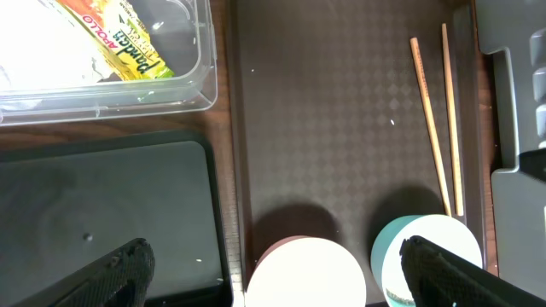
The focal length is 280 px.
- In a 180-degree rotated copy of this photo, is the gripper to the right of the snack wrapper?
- No.
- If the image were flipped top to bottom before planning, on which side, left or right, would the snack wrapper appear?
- Left.
